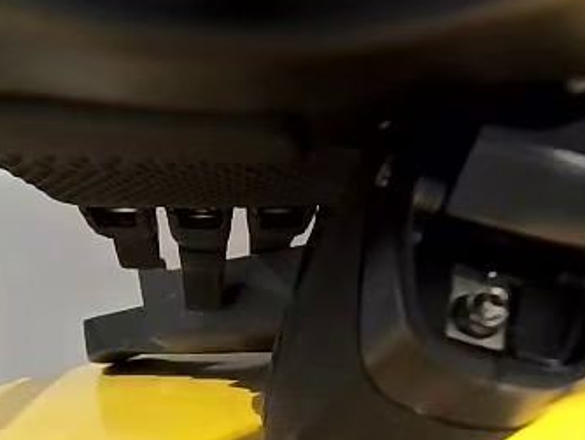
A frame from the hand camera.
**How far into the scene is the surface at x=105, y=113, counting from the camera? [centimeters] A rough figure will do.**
6

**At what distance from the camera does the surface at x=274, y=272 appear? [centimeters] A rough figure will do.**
20

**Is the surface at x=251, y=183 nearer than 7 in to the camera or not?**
yes

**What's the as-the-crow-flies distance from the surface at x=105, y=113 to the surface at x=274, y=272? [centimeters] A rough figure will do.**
15

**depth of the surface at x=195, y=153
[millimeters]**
63

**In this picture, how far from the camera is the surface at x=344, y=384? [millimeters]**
72

